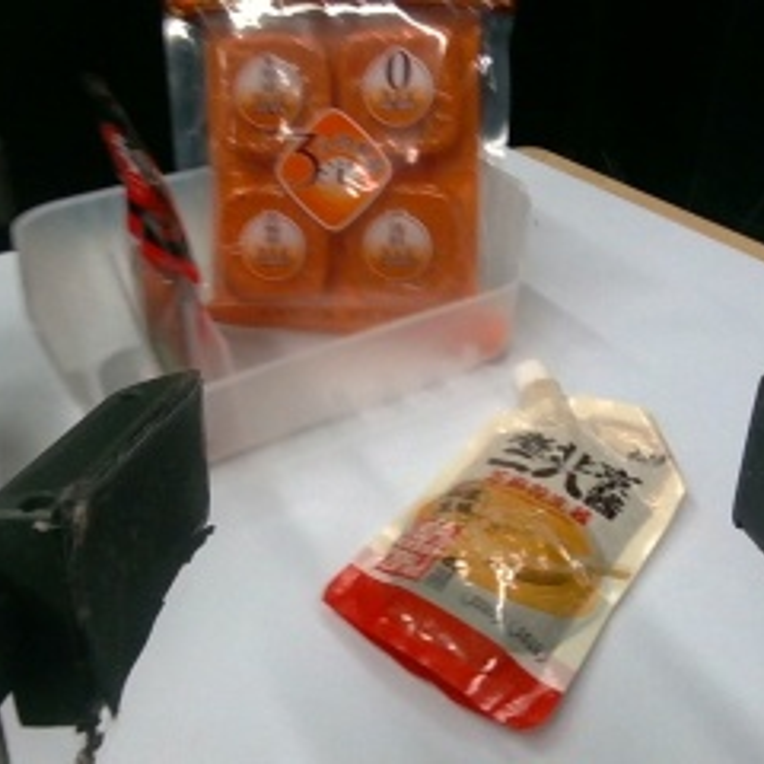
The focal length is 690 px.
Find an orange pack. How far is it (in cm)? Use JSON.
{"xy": [342, 103], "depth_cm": 35.5}
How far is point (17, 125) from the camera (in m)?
1.086
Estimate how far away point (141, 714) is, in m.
0.234
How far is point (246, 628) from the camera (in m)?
0.259
